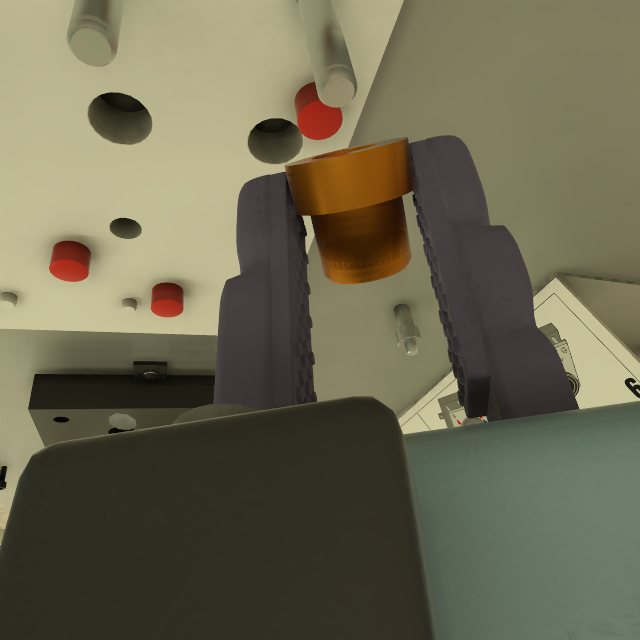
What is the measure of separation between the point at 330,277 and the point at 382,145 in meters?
0.029

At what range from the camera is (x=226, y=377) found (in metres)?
0.083

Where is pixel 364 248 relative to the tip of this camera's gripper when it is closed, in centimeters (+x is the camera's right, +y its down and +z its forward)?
(1.4, 1.3, -1.2)

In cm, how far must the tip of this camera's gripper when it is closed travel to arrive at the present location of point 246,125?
9.0

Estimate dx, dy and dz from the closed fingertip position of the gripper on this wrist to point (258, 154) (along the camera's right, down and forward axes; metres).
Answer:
(-0.020, -0.039, 0.091)

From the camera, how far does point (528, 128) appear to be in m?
0.244

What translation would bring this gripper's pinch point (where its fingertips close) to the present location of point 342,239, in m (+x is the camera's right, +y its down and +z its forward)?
(0.009, 0.011, -0.011)

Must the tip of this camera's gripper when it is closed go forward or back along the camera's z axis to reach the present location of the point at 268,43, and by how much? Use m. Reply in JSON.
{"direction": "forward", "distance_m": 0.051}

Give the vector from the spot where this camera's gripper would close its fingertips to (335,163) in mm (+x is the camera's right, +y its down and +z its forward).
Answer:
(8, -1, -20)

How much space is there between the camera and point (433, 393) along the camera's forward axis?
0.478 meters

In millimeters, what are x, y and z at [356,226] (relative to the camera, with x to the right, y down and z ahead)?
(7, -19, 102)

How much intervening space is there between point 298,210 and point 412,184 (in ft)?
0.078

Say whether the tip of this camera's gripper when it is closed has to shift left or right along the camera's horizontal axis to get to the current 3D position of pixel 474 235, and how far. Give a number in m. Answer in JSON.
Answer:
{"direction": "right", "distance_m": 0.031}

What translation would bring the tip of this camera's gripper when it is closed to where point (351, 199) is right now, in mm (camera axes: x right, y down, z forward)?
(11, 5, -18)

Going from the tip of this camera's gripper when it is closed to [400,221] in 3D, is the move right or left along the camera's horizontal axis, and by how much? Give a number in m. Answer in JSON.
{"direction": "right", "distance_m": 0.021}

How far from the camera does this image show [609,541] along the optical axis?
0.047 metres

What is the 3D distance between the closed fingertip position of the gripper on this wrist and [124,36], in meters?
0.092

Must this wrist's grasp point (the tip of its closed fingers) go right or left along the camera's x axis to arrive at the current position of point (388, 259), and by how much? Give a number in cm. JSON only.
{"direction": "right", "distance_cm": 1.9}

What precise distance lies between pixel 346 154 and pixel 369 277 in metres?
0.025

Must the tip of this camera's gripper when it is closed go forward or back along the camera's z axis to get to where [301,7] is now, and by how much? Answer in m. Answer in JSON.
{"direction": "forward", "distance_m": 0.030}
